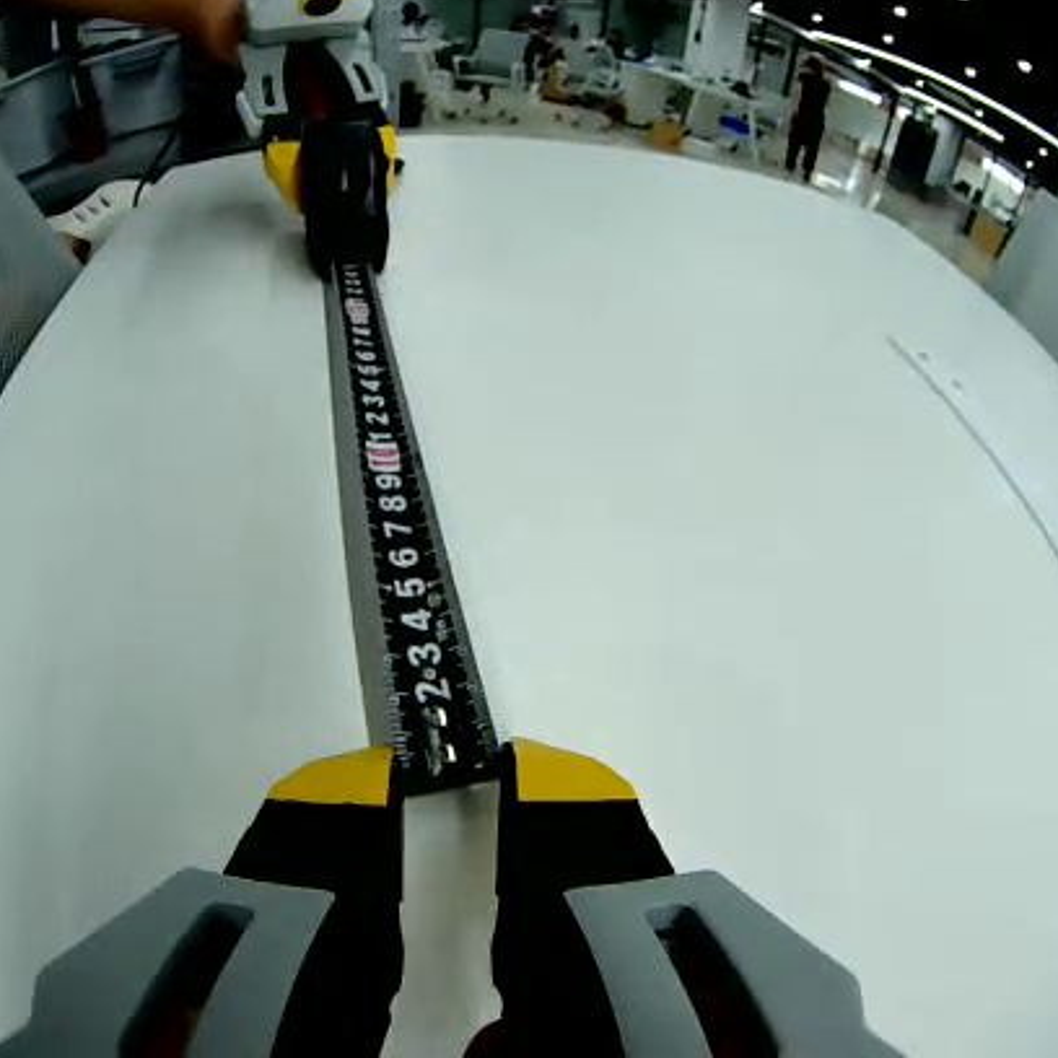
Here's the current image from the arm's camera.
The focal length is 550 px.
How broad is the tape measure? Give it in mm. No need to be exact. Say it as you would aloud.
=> Twenty-seven millimetres
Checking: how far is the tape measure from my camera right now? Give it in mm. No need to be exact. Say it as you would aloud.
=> One hundred thirty-seven millimetres
